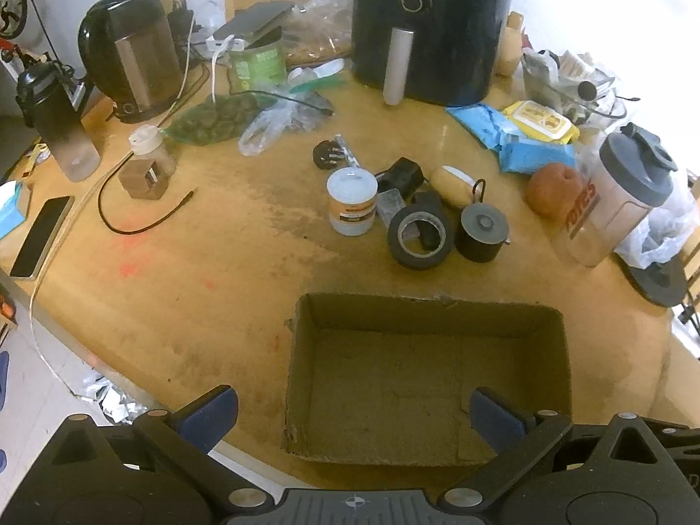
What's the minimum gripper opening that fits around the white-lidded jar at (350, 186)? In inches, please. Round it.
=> 2 inches
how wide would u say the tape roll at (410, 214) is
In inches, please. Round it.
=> 3 inches
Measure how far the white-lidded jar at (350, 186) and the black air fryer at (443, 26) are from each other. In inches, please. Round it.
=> 13 inches
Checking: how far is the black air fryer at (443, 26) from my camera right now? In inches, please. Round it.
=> 16 inches
